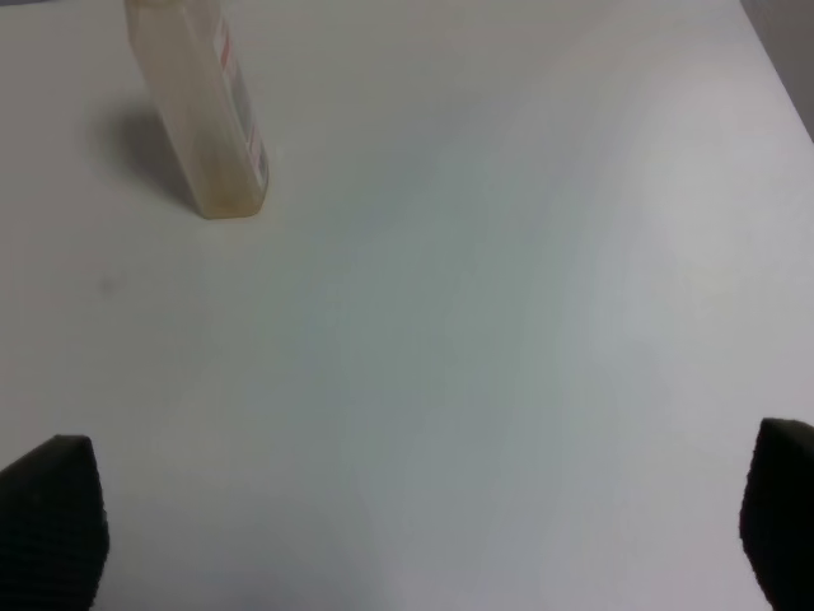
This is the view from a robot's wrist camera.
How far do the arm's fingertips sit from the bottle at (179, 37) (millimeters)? 350 millimeters, roughly.
